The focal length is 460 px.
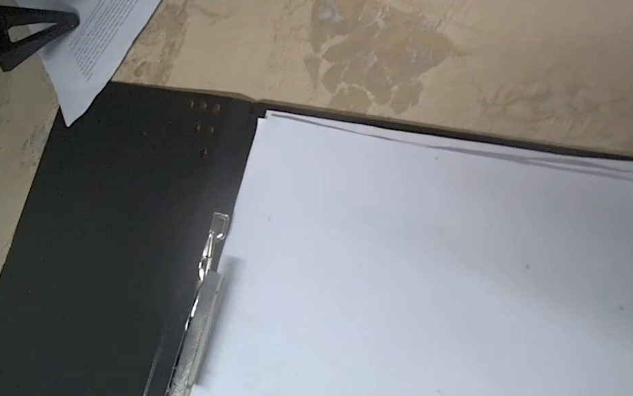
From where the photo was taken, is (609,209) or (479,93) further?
(479,93)

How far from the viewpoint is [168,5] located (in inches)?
15.56

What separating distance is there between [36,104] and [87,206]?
166 millimetres

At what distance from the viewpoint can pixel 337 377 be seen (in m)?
0.23

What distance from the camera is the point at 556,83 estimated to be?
0.20 metres

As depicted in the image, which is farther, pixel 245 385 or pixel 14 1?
pixel 14 1

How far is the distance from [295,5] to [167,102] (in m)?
0.12

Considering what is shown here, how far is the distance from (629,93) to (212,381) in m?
0.26

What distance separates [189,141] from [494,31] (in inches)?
8.52

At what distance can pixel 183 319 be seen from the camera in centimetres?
30.5

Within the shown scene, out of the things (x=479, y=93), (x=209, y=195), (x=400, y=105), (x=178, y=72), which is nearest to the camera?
(x=479, y=93)

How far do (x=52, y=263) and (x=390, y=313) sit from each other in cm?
31.1

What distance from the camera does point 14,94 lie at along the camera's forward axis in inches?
20.72

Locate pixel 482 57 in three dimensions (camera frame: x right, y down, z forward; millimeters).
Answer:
(85, -67, 225)

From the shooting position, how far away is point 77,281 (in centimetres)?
38.0

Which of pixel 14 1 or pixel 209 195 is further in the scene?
pixel 14 1

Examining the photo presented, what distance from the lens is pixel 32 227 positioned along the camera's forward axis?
438mm

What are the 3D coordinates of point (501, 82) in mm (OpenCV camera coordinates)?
(91, -53, 217)

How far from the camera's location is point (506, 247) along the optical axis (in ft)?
0.65

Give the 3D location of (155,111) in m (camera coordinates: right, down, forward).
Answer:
(-0.122, -0.063, 0.370)

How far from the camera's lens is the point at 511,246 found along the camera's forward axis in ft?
0.65

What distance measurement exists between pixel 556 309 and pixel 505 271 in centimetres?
2.5

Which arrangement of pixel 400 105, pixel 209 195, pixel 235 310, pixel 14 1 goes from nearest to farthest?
pixel 400 105, pixel 235 310, pixel 209 195, pixel 14 1
